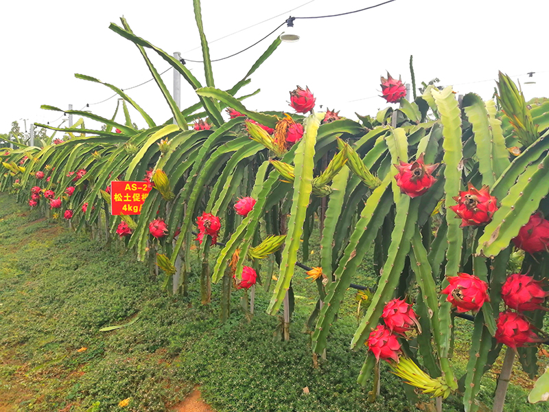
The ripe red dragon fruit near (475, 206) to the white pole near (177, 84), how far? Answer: About 333 centimetres apart.
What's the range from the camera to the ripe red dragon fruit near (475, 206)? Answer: The ripe red dragon fruit near (475, 206) sits about 118 centimetres away.
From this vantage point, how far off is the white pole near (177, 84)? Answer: About 397 centimetres.
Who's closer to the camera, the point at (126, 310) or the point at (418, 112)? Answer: The point at (418, 112) is the nearer one.
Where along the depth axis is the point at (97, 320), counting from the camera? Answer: 274 centimetres or so.
